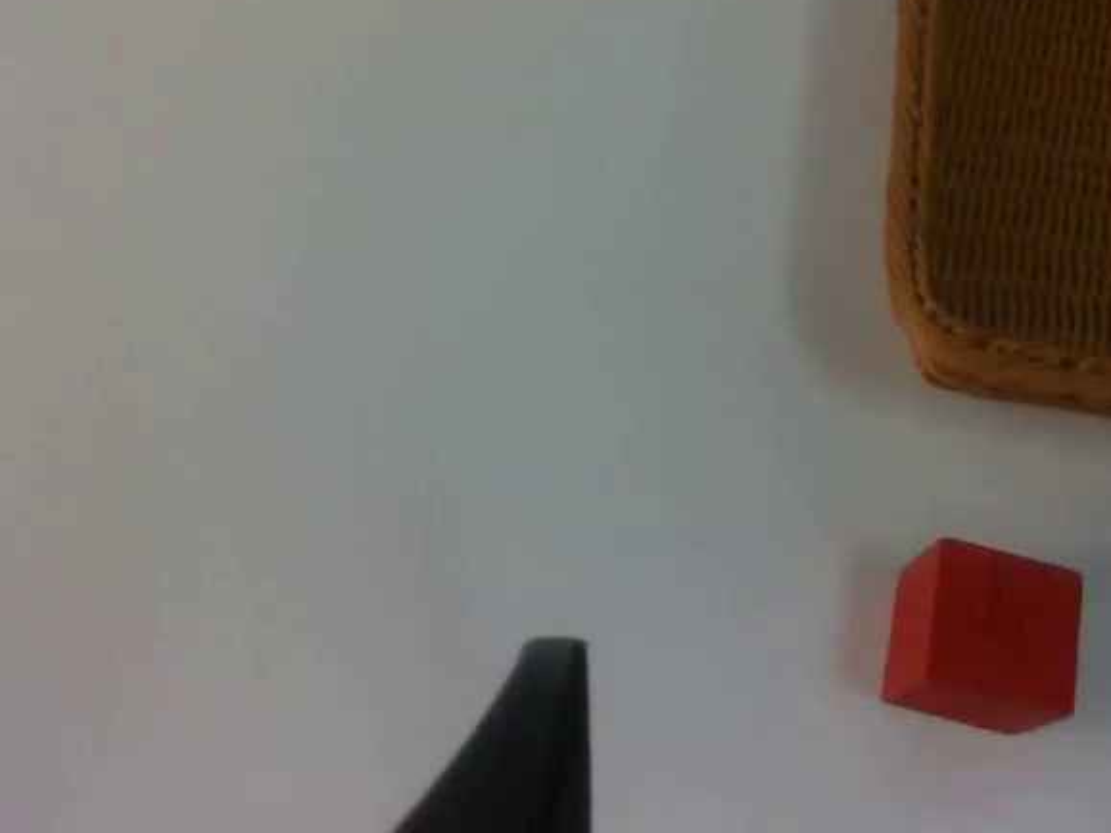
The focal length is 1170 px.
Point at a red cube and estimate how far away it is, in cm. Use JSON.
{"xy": [981, 636], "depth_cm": 38.1}
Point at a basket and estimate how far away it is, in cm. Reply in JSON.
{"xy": [1056, 162], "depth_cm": 51.1}
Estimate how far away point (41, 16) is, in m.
0.51
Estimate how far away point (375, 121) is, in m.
0.50
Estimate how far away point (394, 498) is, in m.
0.43
